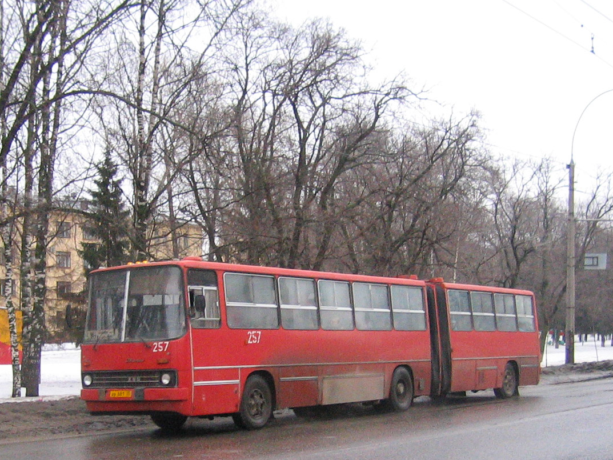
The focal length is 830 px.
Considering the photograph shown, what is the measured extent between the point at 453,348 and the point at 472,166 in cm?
1221

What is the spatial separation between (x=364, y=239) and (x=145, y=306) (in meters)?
15.4

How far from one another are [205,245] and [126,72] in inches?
312

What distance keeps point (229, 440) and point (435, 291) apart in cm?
876

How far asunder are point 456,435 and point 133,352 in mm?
5198

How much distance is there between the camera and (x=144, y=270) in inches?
538

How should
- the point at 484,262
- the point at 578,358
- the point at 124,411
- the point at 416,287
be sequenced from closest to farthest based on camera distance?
the point at 124,411 < the point at 416,287 < the point at 484,262 < the point at 578,358

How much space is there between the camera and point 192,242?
26668 mm

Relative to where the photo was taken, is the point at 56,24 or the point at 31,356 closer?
the point at 56,24

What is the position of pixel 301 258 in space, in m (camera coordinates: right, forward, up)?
(-0.15, 26.39, -0.91)

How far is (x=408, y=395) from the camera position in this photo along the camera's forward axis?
18581 mm

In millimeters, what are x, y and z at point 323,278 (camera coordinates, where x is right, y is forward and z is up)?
(330, 16547, -955)

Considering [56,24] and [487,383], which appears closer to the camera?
[56,24]

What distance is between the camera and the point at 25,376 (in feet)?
72.1

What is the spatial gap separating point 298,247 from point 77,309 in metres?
8.85

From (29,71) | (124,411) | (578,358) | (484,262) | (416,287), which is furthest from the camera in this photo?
(578,358)

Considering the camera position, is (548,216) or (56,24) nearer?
(56,24)

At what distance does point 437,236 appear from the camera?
3066cm

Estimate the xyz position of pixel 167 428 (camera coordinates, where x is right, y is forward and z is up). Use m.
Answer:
(-2.45, 14.66, -3.50)

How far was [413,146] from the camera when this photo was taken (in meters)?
30.6

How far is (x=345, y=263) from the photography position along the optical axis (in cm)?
2841

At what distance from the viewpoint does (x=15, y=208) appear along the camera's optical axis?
16135mm

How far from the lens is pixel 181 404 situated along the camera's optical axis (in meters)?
12.8
